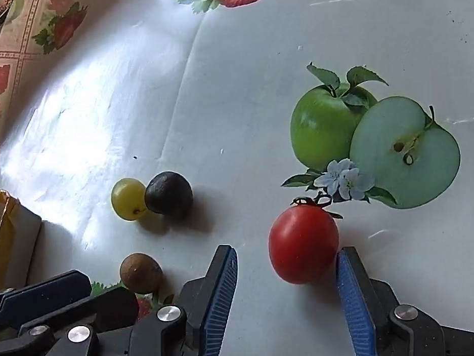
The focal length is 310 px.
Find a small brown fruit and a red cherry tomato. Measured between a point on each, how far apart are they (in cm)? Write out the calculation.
Small brown fruit: pixel (142, 276), depth ~ 13.7 cm
Red cherry tomato: pixel (302, 242), depth ~ 12.1 cm
Gap across the image ~ 8.1 cm
Depth gap = 13.7 - 12.1 = 1.6 cm
Total distance = sqrt(gap across the image**2 + depth gap**2) = sqrt(8.1**2 + 1.6**2) = 8.3 cm
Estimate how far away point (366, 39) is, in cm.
18.1
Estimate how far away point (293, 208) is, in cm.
12.9
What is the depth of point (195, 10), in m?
0.227
